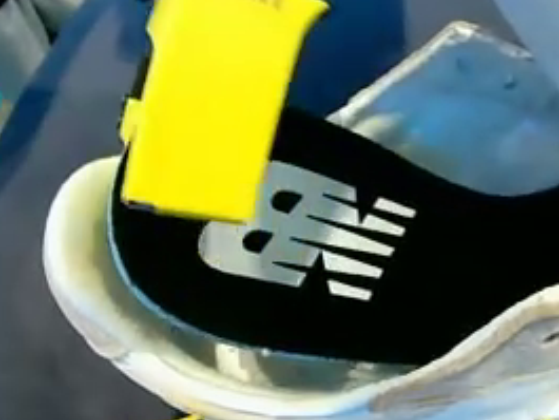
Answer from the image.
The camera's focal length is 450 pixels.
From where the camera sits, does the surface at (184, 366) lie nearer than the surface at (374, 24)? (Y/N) Y
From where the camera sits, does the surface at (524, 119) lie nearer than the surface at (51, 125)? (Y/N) Y
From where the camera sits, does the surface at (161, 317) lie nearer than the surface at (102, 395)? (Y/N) Y
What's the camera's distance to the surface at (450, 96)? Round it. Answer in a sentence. The surface at (450, 96) sits 11 cm from the camera.
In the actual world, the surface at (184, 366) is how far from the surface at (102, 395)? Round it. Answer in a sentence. In the real scene, the surface at (184, 366) and the surface at (102, 395) are separated by 13 cm, point to point.
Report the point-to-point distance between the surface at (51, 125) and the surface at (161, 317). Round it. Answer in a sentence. The vector from the surface at (51, 125) to the surface at (161, 317) has a length of 31 cm.
